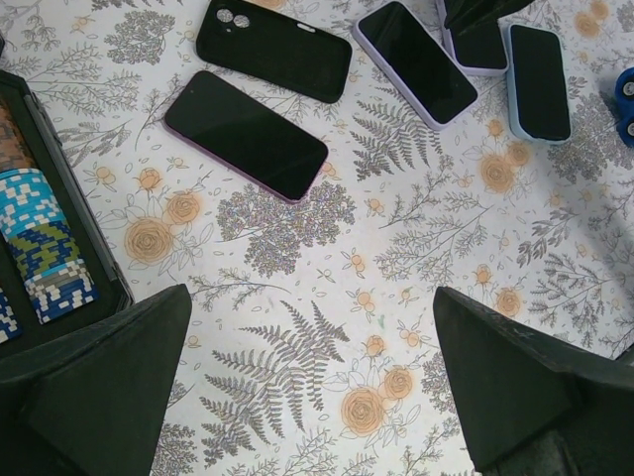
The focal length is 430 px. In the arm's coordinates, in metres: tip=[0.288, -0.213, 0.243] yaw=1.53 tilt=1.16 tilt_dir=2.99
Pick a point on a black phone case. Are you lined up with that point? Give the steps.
Black phone case: pixel (277, 50)
Going straight down, the gripper lands at: (243, 335)
Offset right in the image ≈ 0.020 m
Offset up in the image ≈ 0.282 m
Image right, in the arm's axes = (cos(yaw), sin(yaw)) = (cos(1.53), sin(1.53)) = (0.041, 0.999)
Image up, in the arm's axes = (-sin(yaw), cos(yaw)) = (-0.999, 0.041)
Move = offset right × image right + offset up × image up = 0.020 × (0.041, 0.999) + 0.282 × (-0.999, 0.041) = (-0.281, 0.032) m
Goal = tip + move = (0.288, -0.213) + (-0.281, 0.032) = (0.007, -0.181) m
Length of the move = √((-0.281)² + 0.032²) = 0.283 m
Lined up (within 0.02 m)? 0.283 ≥ 0.02, so no
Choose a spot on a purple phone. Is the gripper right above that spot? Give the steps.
Purple phone: pixel (405, 52)
Going straight down, the gripper lands at: (243, 335)
Offset right in the image ≈ 0.158 m
Offset up in the image ≈ 0.302 m
Image right, in the arm's axes = (cos(yaw), sin(yaw)) = (cos(1.53), sin(1.53)) = (0.041, 0.999)
Image up, in the arm's axes = (-sin(yaw), cos(yaw)) = (-0.999, 0.041)
Move = offset right × image right + offset up × image up = 0.158 × (0.041, 0.999) + 0.302 × (-0.999, 0.041) = (-0.295, 0.170) m
Goal = tip + move = (0.288, -0.213) + (-0.295, 0.170) = (-0.007, -0.043) m
Length of the move = √((-0.295)² + 0.170²) = 0.340 m
Lined up (within 0.02 m)? 0.340 ≥ 0.02, so no
